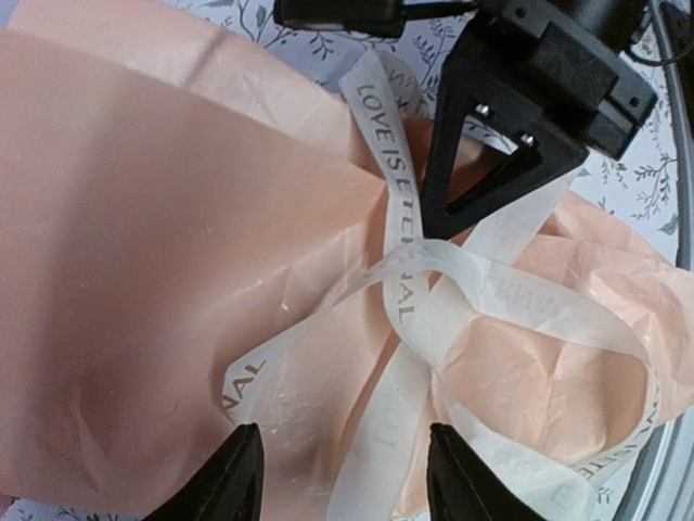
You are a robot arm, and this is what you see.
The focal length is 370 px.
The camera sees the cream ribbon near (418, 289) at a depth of 15.3 cm.
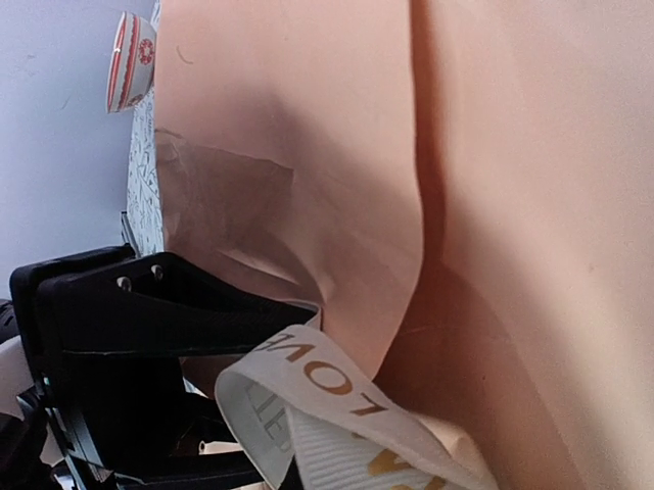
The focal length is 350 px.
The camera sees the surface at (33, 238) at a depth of 50.8 cm.
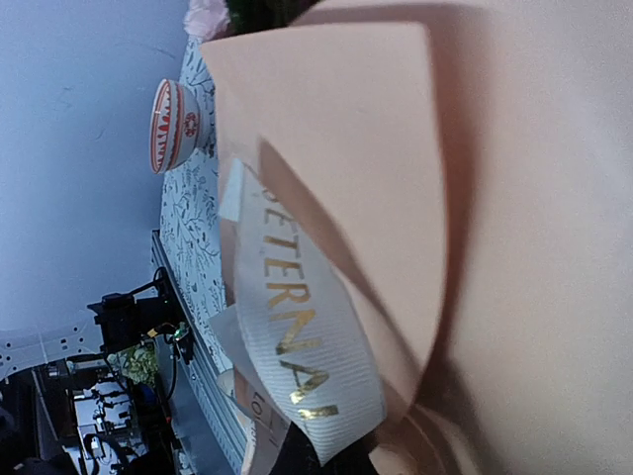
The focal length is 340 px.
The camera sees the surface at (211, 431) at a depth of 46.1 cm.
